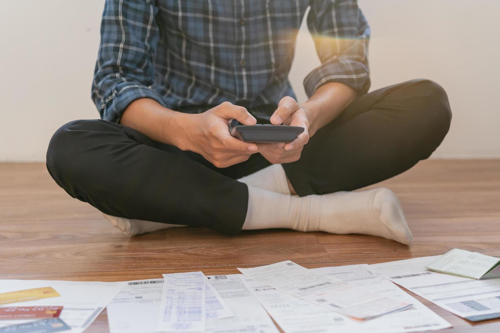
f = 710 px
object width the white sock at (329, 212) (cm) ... 8
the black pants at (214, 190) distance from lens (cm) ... 136
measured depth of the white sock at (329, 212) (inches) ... 56
